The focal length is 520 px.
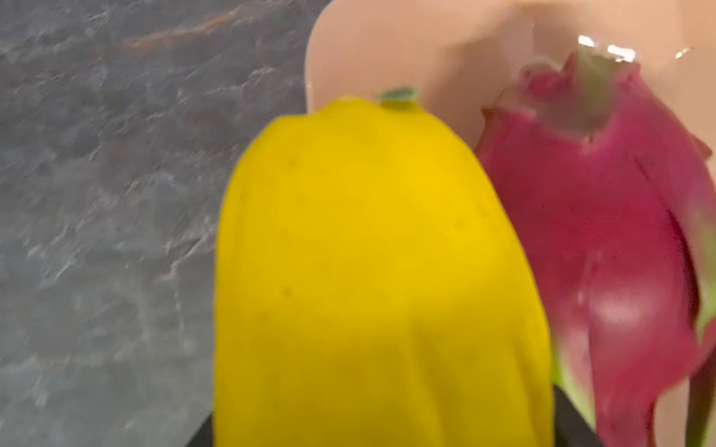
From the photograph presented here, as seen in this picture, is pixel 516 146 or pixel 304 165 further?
pixel 516 146

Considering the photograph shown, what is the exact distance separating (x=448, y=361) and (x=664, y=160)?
112 millimetres

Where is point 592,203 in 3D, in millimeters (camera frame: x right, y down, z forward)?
(69, -6, 151)

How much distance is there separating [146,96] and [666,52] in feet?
0.754

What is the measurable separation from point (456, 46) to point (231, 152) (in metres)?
0.107

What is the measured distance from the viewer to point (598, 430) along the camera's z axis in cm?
15.7

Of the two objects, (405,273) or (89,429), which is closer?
(405,273)

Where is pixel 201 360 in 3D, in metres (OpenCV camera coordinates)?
(-0.063, 0.050, 0.229)

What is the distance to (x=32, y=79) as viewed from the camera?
0.759ft

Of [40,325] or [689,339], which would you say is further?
[40,325]

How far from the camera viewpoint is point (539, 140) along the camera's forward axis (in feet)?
0.519

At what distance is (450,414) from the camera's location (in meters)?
0.072

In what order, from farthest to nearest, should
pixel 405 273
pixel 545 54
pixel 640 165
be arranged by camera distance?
1. pixel 545 54
2. pixel 640 165
3. pixel 405 273

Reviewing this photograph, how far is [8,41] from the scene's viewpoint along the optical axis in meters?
0.232

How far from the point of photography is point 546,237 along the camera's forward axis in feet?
0.504

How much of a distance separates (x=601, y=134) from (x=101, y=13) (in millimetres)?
217

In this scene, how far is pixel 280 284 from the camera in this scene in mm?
73

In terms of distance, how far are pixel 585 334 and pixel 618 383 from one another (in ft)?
0.055

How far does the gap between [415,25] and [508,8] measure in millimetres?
46

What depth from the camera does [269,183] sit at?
0.255 feet

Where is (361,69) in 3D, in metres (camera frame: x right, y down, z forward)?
(0.002, -0.051, 0.178)

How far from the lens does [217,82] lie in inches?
9.17

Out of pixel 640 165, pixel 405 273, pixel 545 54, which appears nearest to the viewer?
pixel 405 273
